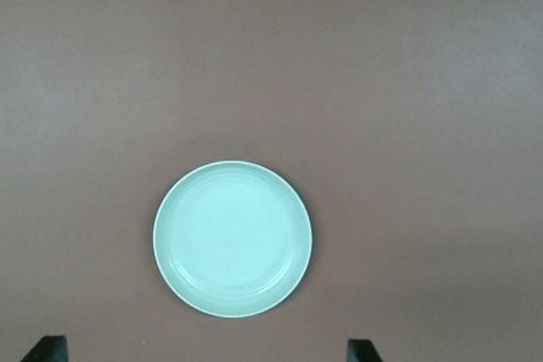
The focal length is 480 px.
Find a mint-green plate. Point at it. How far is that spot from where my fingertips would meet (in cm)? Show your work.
Where the fingertips would meet: at (212, 350), depth: about 16.4 cm
Mint-green plate: at (233, 225), depth: about 61.1 cm
Forward = object depth - fingertip depth = 61.1 - 16.4 = 44.7 cm
Right of the fingertips: about -0.2 cm
Down from the fingertips: about 0.1 cm
Straight-line distance = sqrt(forward^2 + right^2 + down^2) = sqrt(44.7^2 + (-0.2)^2 + 0.1^2) = 44.7 cm
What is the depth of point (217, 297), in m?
0.613
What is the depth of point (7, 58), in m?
0.609
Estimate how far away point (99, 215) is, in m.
0.620
